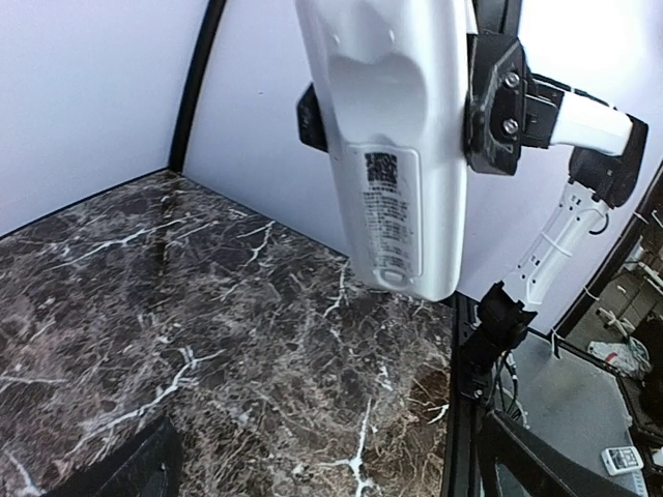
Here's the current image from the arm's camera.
how far forward must the claw go to be level with the white label @ [390, 168]
Give it in mm. Roughly is fine. Leave out the unit.
Answer:
44
Would you say the white label @ [390, 168] is left or right of the gripper?
Answer:
right
Should the gripper go up or down in the onboard camera view so it's aimed squarely at the white label @ [390, 168]?
Answer:
up
